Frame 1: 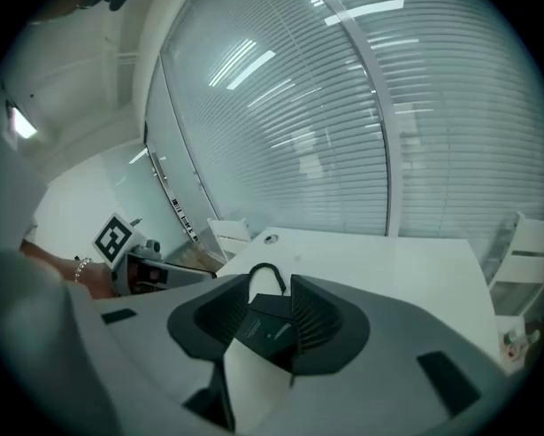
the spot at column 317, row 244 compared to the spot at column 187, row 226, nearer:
spot at column 317, row 244
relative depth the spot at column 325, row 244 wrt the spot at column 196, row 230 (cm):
-128
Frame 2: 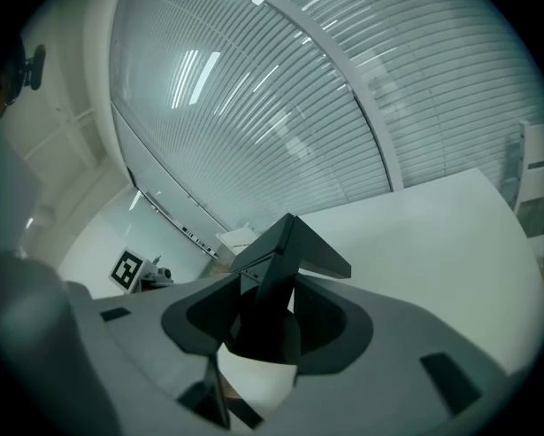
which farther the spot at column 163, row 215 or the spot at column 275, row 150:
spot at column 163, row 215
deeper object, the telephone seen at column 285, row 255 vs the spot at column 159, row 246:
spot at column 159, row 246
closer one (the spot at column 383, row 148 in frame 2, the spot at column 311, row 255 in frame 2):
spot at column 311, row 255 in frame 2
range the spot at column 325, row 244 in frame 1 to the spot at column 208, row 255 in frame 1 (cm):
218
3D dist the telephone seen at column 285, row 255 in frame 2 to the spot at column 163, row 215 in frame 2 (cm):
314
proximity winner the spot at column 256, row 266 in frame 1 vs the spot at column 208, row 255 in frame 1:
spot at column 256, row 266 in frame 1
